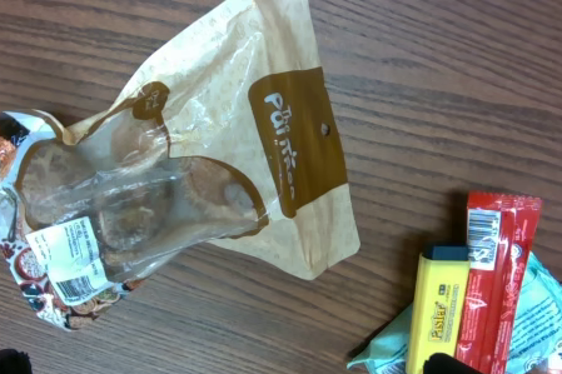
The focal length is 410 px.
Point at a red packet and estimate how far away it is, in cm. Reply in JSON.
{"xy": [493, 288], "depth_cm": 22.0}
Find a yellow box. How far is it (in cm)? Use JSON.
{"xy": [442, 328], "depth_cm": 22.5}
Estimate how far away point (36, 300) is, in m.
0.242
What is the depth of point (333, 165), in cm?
23.2
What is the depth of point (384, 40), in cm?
22.4
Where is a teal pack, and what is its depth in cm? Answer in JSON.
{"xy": [538, 328], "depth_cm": 22.6}
